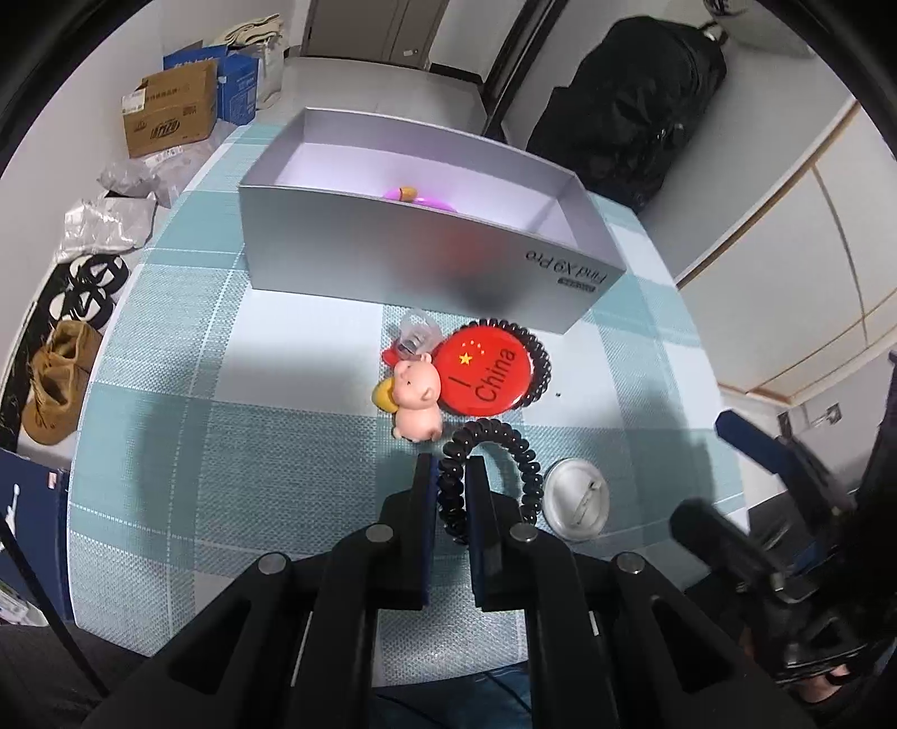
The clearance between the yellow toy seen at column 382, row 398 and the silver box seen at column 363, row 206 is 4.4 centimeters.
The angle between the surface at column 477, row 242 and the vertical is 1 degree.
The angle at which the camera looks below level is 56 degrees.
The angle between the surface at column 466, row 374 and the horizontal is 21 degrees.
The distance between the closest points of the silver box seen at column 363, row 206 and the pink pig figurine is 3.9 centimeters.
